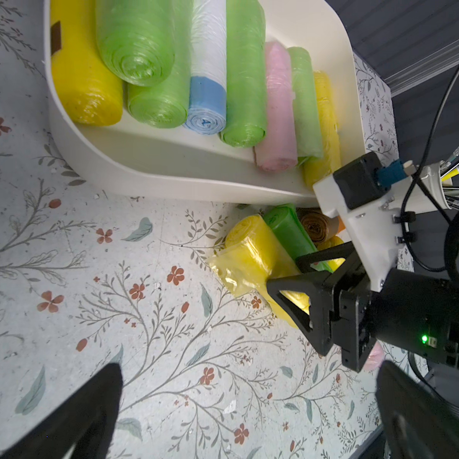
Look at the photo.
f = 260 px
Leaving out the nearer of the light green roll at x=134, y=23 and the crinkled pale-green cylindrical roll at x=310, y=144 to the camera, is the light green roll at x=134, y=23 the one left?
no
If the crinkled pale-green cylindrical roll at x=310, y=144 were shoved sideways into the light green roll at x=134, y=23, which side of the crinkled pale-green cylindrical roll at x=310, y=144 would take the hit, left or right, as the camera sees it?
left
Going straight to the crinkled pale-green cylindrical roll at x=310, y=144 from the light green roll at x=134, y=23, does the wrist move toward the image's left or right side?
right
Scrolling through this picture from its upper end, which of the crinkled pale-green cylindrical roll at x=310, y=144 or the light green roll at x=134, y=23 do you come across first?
the light green roll
